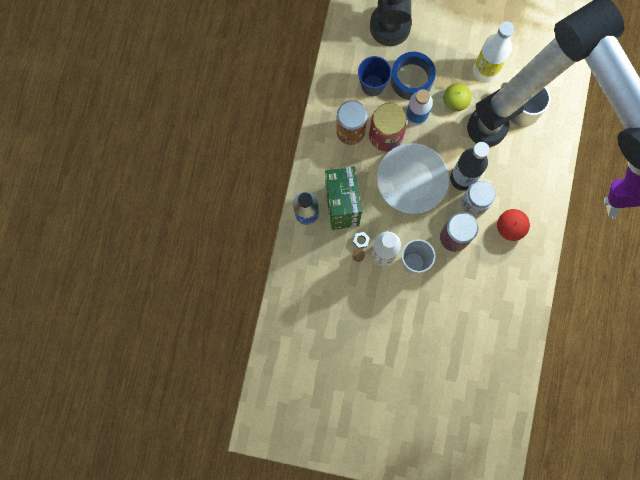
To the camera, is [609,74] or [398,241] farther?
[398,241]

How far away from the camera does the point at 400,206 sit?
1855 millimetres

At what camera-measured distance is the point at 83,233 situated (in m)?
2.724

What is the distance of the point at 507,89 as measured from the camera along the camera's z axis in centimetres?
160.5

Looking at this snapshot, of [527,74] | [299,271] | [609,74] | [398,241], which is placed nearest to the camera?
[609,74]

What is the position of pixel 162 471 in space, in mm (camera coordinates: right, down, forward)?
(-491, 722, 2590)

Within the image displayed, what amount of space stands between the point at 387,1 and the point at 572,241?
4.161 ft

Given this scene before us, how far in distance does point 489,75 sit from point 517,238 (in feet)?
1.236

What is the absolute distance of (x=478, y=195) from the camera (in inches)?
69.91

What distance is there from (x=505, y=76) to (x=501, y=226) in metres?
0.368

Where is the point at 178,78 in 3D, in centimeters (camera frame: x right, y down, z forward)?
(-47.9, -54.7, 281.4)

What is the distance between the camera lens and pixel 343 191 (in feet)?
5.652

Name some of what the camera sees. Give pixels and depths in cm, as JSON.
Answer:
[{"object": "box", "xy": [343, 198], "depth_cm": 172.0}, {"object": "jar", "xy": [478, 198], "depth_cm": 177.4}]

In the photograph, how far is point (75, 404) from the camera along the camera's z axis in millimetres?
2628

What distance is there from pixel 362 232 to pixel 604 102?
1.346m

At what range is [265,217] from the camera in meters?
2.727

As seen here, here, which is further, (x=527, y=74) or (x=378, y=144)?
(x=378, y=144)

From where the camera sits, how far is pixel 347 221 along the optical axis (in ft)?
5.876
